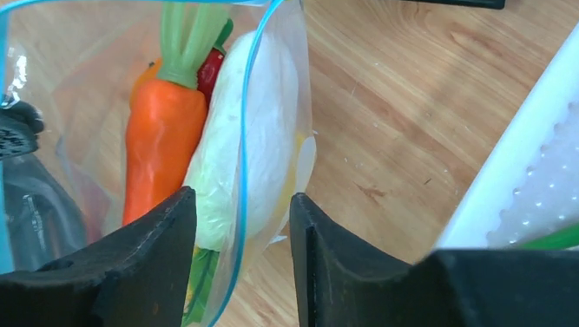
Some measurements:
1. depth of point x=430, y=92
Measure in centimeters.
Approx. 33.5 cm.
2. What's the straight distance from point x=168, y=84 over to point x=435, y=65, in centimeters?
Approx. 24.8 cm.
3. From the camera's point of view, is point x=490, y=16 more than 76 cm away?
No.
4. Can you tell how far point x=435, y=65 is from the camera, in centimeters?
Approx. 33.7 cm.
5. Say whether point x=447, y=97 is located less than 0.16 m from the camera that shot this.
No.
